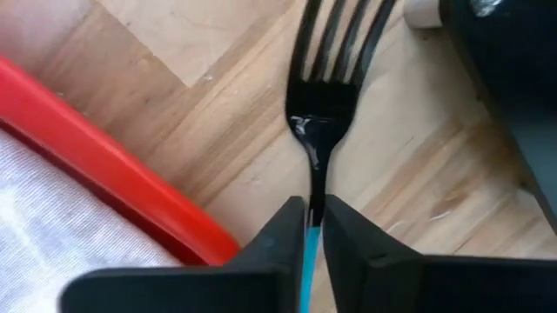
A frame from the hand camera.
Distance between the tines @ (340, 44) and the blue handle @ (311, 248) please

~7.7 cm

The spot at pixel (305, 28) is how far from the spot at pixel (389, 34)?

roughly 3.0 cm

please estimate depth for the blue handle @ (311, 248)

Roughly 11.4 cm.

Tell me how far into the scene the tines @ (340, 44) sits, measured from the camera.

I'd say 9.3 cm.

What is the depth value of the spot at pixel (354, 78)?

About 9.7 cm from the camera.

